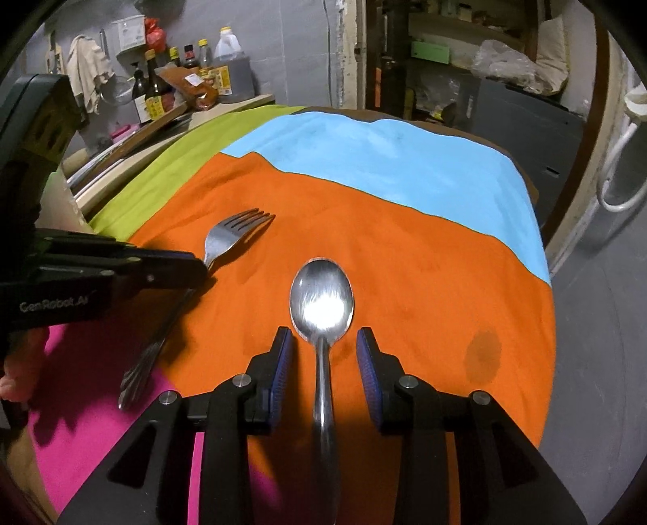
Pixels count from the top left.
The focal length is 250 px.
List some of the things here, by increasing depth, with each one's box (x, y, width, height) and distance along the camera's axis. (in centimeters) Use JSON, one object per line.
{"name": "silver metal spoon", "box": [290, 258, 64, 267], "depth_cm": 13.2}
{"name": "silver metal fork", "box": [118, 208, 157, 202], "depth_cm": 15.9}
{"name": "brown plastic packet", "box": [157, 67, 61, 44], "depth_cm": 51.5}
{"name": "clear plastic bag", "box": [414, 72, 46, 42], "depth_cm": 125.3}

